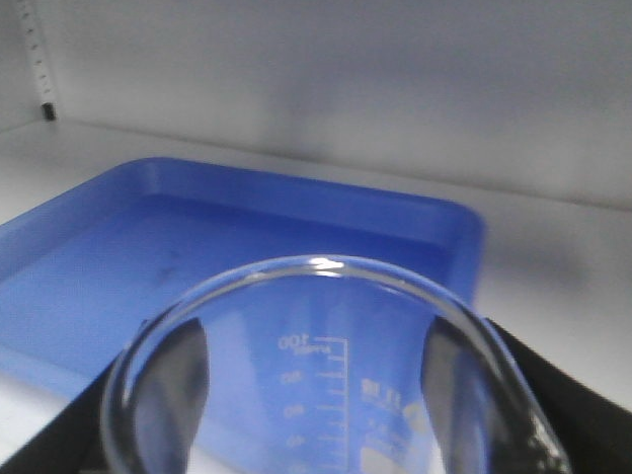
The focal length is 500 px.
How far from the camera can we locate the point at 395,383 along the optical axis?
117mm

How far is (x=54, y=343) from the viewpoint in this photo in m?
0.299

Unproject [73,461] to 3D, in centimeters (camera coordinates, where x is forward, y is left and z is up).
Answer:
(6.8, 3.2, -3.0)

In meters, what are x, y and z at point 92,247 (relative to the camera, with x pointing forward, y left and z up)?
(0.392, 0.173, -0.008)

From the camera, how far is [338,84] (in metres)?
0.512

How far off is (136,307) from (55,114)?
0.485 meters

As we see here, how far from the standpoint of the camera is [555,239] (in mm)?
419

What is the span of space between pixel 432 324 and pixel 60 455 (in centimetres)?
6.8

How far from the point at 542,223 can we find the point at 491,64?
150 mm

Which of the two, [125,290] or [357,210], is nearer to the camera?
[125,290]

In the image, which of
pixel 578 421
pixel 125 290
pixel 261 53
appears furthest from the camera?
pixel 261 53

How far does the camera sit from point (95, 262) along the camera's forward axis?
1.226ft

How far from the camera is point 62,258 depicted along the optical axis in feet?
1.243

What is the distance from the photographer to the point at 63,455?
0.068m

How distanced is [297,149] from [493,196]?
21.7cm

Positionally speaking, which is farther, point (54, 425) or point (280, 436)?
point (280, 436)

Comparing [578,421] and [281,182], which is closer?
[578,421]

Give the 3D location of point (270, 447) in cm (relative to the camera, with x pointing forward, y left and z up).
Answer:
(16.5, 1.5, -6.8)

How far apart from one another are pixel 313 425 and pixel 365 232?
0.909 feet

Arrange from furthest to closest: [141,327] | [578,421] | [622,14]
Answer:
[622,14] > [141,327] > [578,421]

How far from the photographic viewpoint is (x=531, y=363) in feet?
0.285

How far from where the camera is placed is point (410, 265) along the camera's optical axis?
370 millimetres

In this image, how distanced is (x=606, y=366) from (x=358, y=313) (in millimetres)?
249
